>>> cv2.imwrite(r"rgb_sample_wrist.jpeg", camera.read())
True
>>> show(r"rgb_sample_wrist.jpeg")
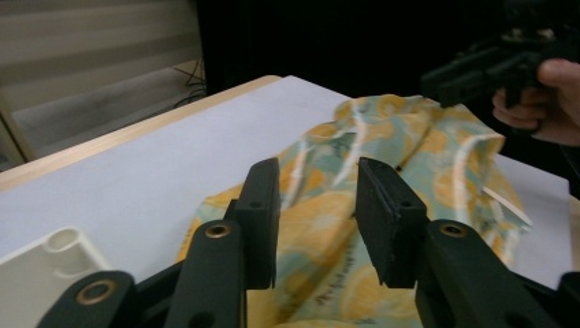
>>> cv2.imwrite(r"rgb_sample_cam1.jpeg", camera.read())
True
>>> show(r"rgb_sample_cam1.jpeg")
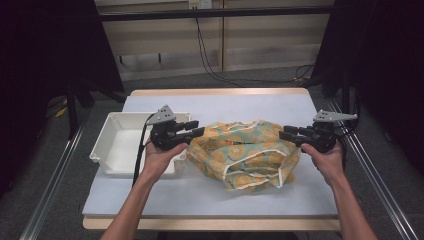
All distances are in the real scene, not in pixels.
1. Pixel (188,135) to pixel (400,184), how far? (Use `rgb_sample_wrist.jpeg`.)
Approx. 38.0cm
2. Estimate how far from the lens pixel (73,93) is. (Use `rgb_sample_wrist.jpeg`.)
Approx. 129.5cm
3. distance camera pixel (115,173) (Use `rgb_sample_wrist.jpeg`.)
Approx. 34.2cm
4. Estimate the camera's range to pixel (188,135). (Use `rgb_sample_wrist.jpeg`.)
Approx. 41.8cm
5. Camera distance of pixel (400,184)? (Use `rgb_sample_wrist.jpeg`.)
Approx. 8.4cm
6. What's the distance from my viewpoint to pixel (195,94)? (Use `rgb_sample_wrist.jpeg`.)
Approx. 186.5cm
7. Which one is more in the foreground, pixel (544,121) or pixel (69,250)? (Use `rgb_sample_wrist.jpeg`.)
Pixel (69,250)
